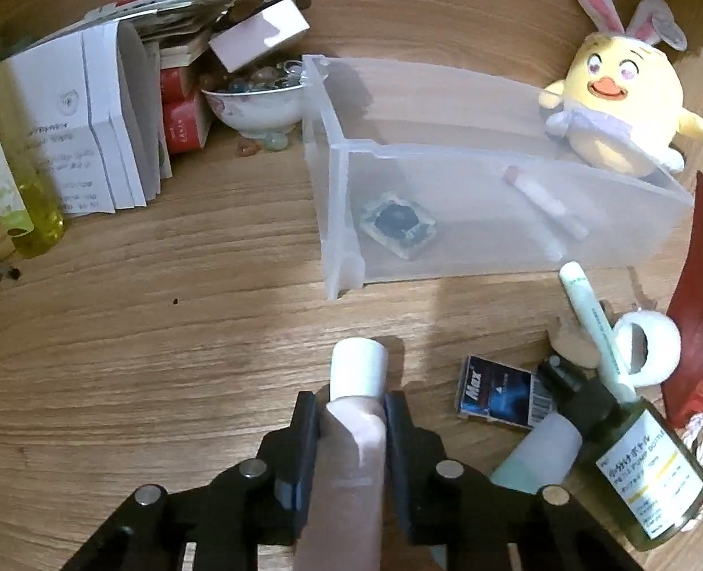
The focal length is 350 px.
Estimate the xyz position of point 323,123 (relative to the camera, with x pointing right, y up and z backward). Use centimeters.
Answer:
(-1.0, 6.0, -12.0)

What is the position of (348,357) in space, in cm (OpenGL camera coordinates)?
(-0.1, -2.6, -12.5)

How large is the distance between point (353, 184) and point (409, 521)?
0.339 feet

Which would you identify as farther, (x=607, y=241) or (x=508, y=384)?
(x=607, y=241)

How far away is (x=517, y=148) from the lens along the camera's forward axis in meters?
0.290

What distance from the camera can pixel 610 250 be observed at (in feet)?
0.600

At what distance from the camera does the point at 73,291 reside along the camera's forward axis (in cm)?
15.7

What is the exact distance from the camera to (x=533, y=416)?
0.121 metres

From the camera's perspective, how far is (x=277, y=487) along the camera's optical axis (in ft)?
0.234

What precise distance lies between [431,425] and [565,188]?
0.121 metres

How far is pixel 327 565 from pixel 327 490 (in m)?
0.024

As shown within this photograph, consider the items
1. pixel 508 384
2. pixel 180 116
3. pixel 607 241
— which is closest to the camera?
pixel 508 384

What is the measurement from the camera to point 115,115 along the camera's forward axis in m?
0.151

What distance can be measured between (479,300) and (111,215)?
0.808 feet

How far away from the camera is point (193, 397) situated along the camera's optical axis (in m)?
0.126

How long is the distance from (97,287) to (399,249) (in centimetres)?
16.6

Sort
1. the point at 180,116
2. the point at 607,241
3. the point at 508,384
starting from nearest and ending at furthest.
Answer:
the point at 508,384
the point at 607,241
the point at 180,116

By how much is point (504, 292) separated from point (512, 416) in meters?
0.075

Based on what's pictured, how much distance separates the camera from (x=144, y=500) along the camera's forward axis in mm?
59

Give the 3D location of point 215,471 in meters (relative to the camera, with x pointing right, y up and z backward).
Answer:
(-0.050, -0.067, -0.107)

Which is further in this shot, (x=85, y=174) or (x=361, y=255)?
(x=85, y=174)

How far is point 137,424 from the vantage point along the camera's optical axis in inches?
4.53
